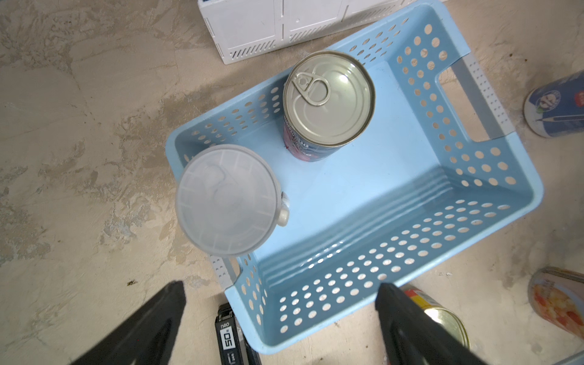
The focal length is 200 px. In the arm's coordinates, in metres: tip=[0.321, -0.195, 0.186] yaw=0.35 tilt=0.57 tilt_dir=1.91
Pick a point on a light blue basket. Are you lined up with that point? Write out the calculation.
Light blue basket: at (414, 192)
Where the gripper would land: (282, 233)
Gap right in the picture ~ 0.172 m
Gap up in the picture ~ 0.049 m
Picture right, in the arm's axes = (cos(yaw), sin(yaw)) = (cos(0.35), sin(0.35)) = (0.939, 0.343)
Picture up, in the arm's axes = (-sin(yaw), cos(yaw)) = (-0.343, 0.939)
Move = gap right * picture right + gap up * picture up = 0.172 * (0.939, 0.343) + 0.049 * (-0.343, 0.939) = (0.145, 0.105) m
Target = tip + move = (0.321, -0.195) + (0.145, 0.105) = (0.466, -0.090) m
Length of the move = sqrt(0.145**2 + 0.105**2) = 0.179 m
Lined up (within 0.02 m)? 0.179 >= 0.02, so no
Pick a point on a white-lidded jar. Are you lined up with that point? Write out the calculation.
White-lidded jar: at (232, 208)
Where the gripper would land: (282, 233)
Gap right in the picture ~ -0.030 m
Gap up in the picture ~ 0.035 m
Picture right, in the arm's axes = (cos(yaw), sin(yaw)) = (cos(0.35), sin(0.35)) = (0.939, 0.343)
Picture up, in the arm's axes = (-sin(yaw), cos(yaw)) = (-0.343, 0.939)
Move = gap right * picture right + gap up * picture up = -0.030 * (0.939, 0.343) + 0.035 * (-0.343, 0.939) = (-0.040, 0.023) m
Target = tip + move = (0.321, -0.195) + (-0.040, 0.023) = (0.281, -0.172) m
Length of the move = sqrt((-0.040)**2 + 0.023**2) = 0.046 m
Lined up (within 0.02 m)? 0.046 >= 0.02, so no
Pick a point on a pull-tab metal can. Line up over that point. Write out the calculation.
Pull-tab metal can: at (329, 90)
Where the gripper would land: (282, 233)
Gap right in the picture ~ 0.037 m
Gap up in the picture ~ 0.119 m
Picture right, in the arm's axes = (cos(yaw), sin(yaw)) = (cos(0.35), sin(0.35)) = (0.939, 0.343)
Picture up, in the arm's axes = (-sin(yaw), cos(yaw)) = (-0.343, 0.939)
Move = gap right * picture right + gap up * picture up = 0.037 * (0.939, 0.343) + 0.119 * (-0.343, 0.939) = (-0.006, 0.124) m
Target = tip + move = (0.321, -0.195) + (-0.006, 0.124) = (0.315, -0.071) m
Length of the move = sqrt((-0.006)**2 + 0.124**2) = 0.124 m
Already lined up (within 0.02 m)? 0.124 >= 0.02, so no
